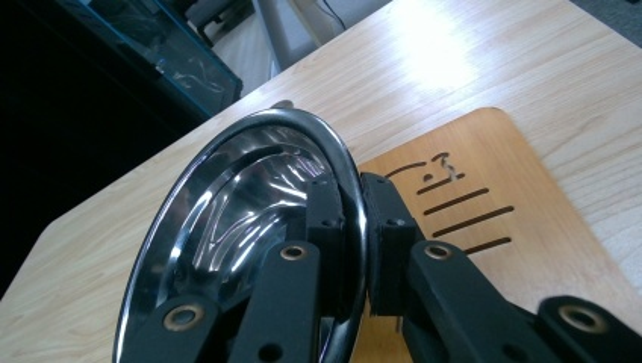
| depth offset point (406, 105) relative to point (134, 321) | 7.9 cm |
| distance from camera to point (106, 248) | 40.6 cm |
| range to point (21, 89) | 109.7 cm |
| estimated 3D distance, point (58, 328) to point (112, 64) | 112.5 cm |
